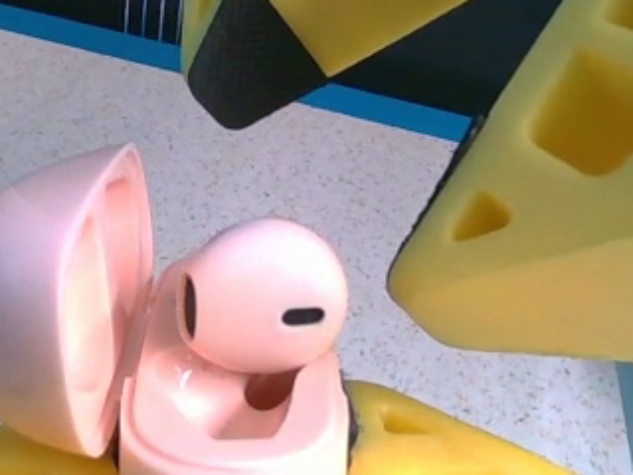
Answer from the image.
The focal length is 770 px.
**In the robot's view, is the pale pink stemmed earbud narrower than 3 cm?**
yes

**If the pale pink stemmed earbud stays put, which way does the domed lid go to reach it, right or left?**
right

